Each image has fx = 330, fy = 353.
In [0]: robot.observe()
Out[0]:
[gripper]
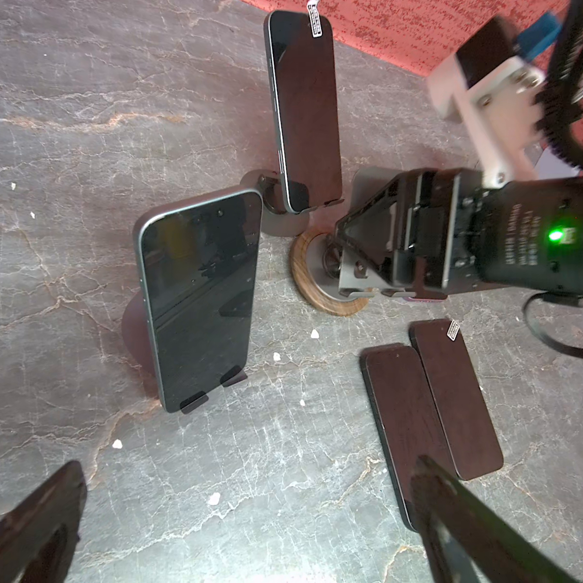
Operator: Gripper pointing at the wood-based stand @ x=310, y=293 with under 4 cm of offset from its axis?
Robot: no
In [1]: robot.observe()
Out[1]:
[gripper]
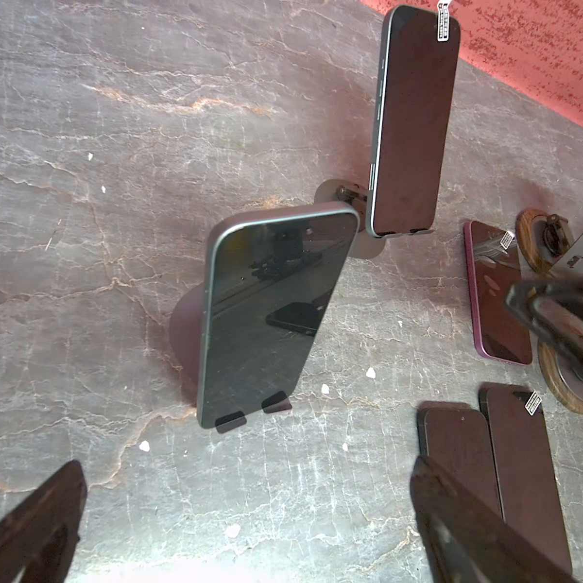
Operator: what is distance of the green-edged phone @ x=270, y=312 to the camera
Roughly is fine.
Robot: 16 cm
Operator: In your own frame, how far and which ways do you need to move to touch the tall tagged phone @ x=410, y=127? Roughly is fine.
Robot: right: 13 cm; up: 8 cm; forward: 21 cm
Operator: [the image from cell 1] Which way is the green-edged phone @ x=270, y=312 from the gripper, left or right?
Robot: right
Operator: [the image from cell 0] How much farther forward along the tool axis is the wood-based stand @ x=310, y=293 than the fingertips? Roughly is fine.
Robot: 23 cm
